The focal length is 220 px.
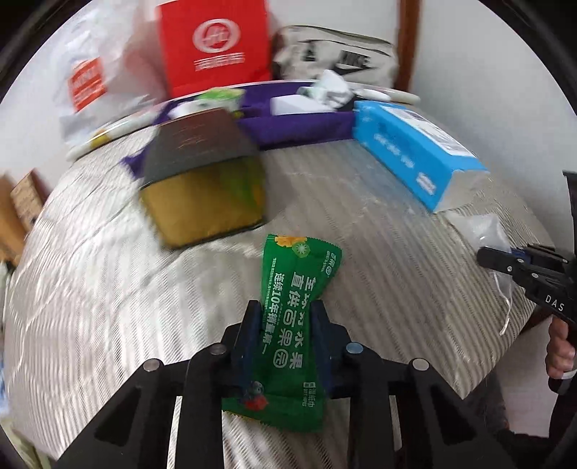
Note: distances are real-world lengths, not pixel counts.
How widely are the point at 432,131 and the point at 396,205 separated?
0.10m

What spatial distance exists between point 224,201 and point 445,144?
21.4 cm

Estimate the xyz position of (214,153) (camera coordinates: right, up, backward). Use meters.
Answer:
(-0.042, 0.058, -0.119)

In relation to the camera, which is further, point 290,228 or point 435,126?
point 435,126

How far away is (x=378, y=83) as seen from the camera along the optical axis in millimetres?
406

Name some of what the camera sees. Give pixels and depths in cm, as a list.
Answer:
- green packet (291, 324): 10.9 cm

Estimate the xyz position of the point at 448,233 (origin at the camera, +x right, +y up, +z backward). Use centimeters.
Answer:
(15.7, 1.6, -16.9)

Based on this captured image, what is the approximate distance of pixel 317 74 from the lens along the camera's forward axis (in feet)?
1.24

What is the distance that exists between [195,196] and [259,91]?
33.6 cm

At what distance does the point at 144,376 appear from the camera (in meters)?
0.06

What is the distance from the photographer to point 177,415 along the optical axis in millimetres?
87

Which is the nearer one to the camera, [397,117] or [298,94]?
[397,117]

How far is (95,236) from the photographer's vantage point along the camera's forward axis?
16.3cm

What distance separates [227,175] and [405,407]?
0.464 feet

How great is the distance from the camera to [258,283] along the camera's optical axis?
0.459 ft

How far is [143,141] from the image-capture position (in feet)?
0.93

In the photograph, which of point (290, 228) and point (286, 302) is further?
point (290, 228)

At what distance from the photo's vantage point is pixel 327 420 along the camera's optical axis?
0.300ft
